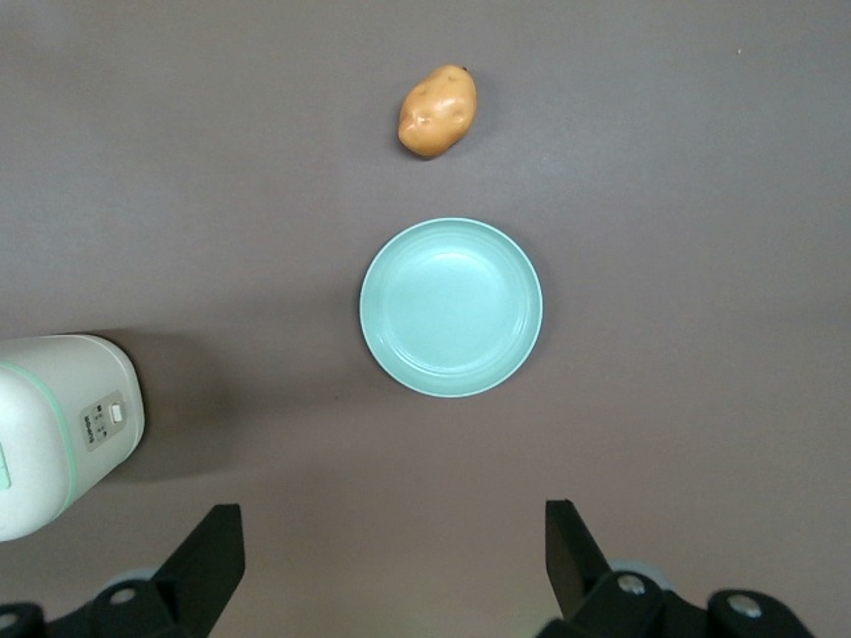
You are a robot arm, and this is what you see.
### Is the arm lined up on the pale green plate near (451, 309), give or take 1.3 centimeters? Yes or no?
No.

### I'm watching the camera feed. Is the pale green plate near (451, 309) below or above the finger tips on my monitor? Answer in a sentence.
In the image, the pale green plate near (451, 309) is above the finger tips.

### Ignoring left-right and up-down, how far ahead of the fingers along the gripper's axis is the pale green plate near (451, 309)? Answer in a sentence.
In the gripper's forward direction, the gap from the tips to the pale green plate near (451, 309) measures 42.5 centimeters.

